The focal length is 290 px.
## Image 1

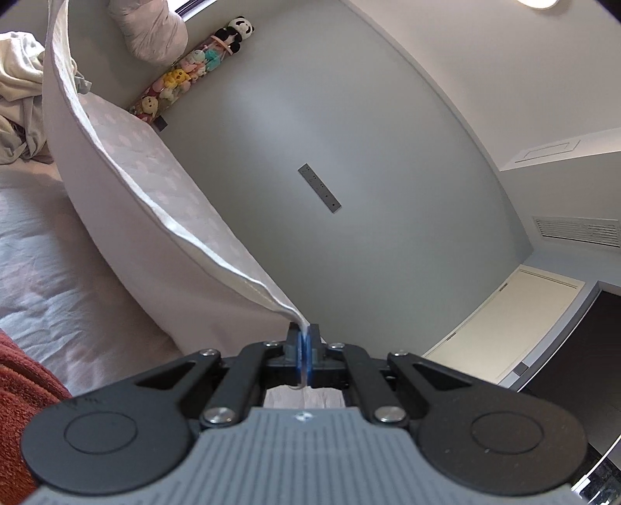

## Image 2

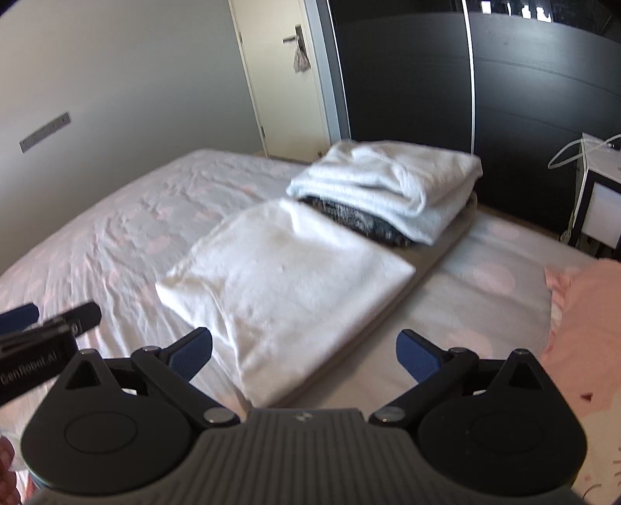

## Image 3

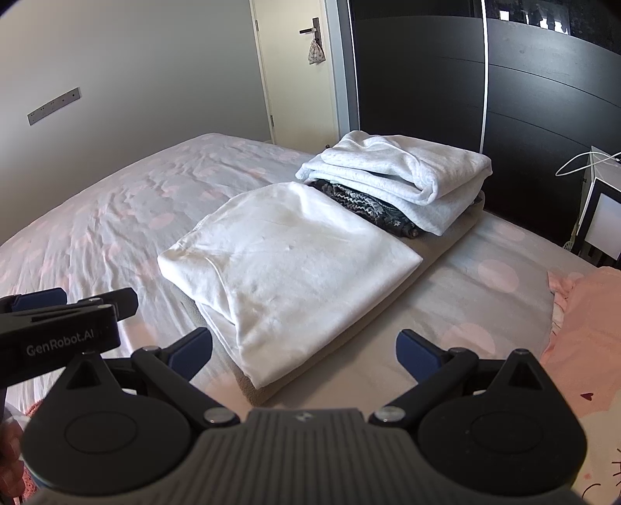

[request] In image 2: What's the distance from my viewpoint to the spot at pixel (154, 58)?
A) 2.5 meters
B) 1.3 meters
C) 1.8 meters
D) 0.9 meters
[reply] B) 1.3 meters
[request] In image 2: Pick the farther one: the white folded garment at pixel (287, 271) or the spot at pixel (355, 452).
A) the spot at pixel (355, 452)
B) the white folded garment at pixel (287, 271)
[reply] B) the white folded garment at pixel (287, 271)
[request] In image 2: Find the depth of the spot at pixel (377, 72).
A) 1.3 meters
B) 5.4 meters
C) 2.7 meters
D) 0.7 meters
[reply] A) 1.3 meters
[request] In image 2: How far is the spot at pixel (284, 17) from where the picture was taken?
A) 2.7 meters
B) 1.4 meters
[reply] B) 1.4 meters
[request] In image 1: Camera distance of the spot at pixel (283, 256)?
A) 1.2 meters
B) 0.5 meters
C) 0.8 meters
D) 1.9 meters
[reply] D) 1.9 meters
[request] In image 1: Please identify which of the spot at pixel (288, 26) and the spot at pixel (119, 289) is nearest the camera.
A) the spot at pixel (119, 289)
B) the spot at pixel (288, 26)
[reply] A) the spot at pixel (119, 289)
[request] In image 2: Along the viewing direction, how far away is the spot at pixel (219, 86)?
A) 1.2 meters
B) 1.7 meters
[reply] B) 1.7 meters
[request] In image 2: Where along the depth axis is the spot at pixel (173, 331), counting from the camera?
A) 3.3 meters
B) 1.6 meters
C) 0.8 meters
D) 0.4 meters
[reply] D) 0.4 meters
